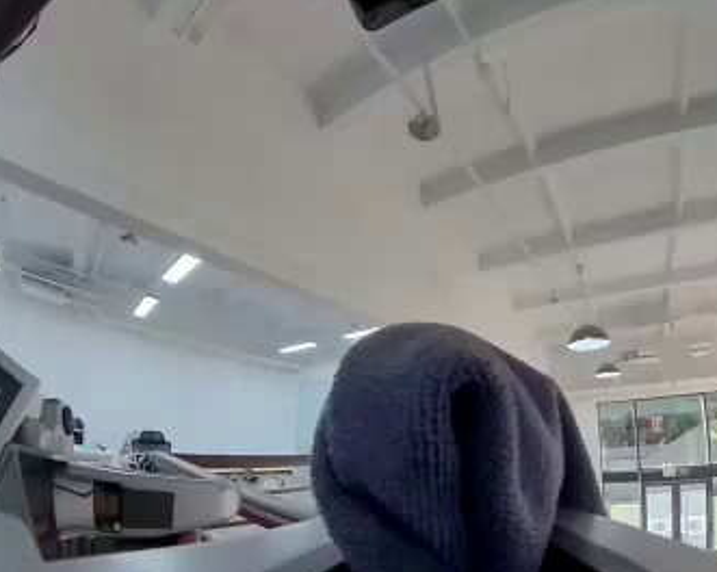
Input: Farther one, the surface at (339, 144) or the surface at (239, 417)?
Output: surface at (239, 417)
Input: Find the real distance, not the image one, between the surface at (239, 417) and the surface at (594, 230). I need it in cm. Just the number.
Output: 633
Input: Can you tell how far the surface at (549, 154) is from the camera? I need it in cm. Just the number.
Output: 219
